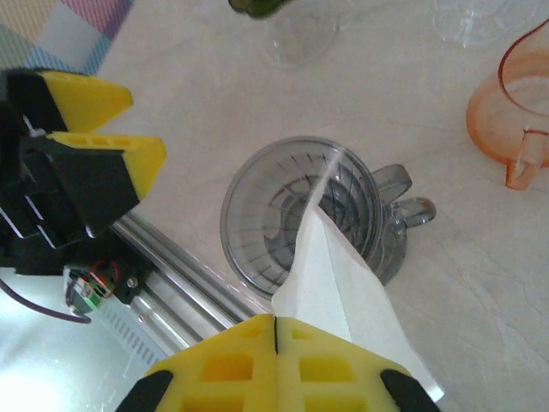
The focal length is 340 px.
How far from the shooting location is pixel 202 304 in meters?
0.42

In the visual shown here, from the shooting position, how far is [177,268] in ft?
1.47

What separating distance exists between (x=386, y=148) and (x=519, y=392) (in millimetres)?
249

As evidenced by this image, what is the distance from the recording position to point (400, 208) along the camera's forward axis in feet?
0.94

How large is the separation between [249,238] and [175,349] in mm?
269

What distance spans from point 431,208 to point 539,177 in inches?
4.58

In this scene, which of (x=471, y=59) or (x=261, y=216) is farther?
(x=471, y=59)

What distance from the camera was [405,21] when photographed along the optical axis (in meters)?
0.38

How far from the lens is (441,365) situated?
0.30 metres

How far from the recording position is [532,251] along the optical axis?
0.29 m

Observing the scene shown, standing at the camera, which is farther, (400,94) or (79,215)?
(400,94)

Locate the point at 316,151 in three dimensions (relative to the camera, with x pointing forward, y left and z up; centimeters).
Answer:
(21.8, -3.0, 3.6)

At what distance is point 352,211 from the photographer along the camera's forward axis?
21.4 centimetres

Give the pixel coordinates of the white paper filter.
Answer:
(343, 292)

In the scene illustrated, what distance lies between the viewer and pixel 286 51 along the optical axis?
17.57 inches

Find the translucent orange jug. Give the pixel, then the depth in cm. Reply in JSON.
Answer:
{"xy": [515, 112], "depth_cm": 31.8}

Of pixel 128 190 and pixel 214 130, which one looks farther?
pixel 214 130

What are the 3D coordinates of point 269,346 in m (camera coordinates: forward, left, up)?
(0.072, 0.000, -0.030)
